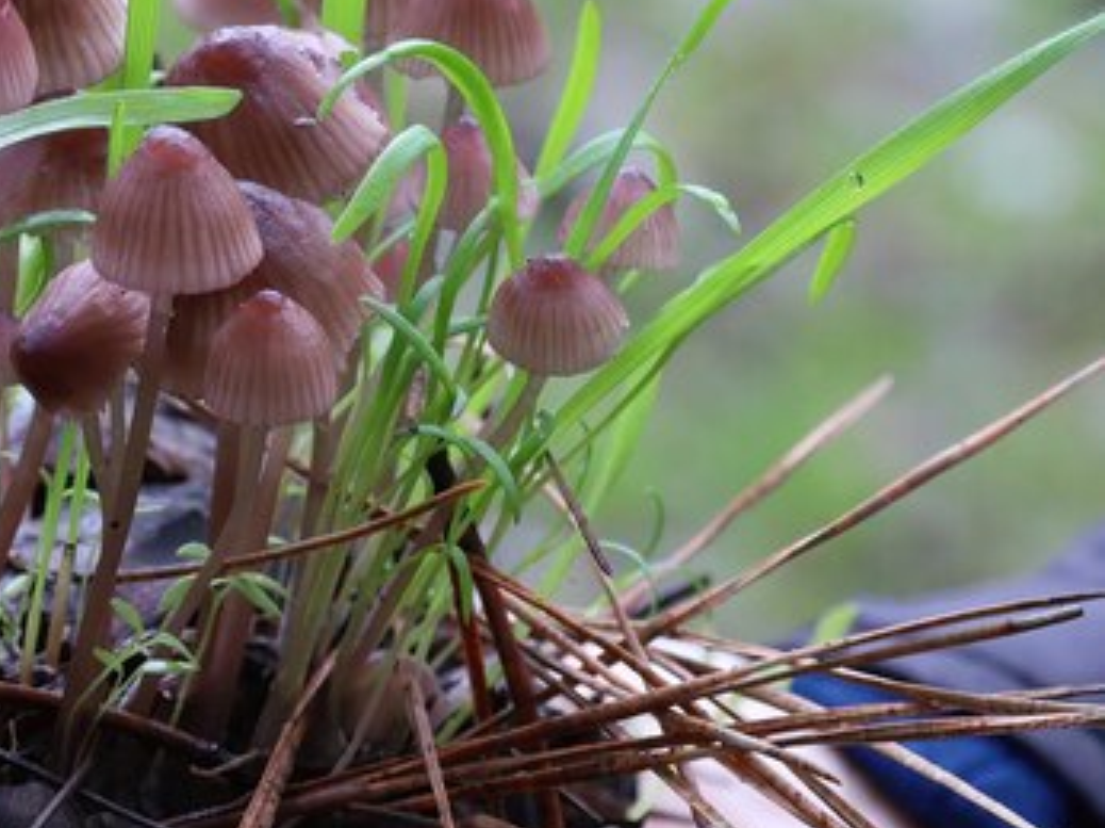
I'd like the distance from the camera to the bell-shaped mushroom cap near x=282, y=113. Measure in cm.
28.3 cm.
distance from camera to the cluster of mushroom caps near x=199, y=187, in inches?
10.5 in.
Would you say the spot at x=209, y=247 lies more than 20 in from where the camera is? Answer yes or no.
No.
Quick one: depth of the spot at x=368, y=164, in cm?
29.0 cm.
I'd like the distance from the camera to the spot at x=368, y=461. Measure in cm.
30.7 cm.
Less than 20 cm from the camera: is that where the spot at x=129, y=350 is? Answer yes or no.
No.
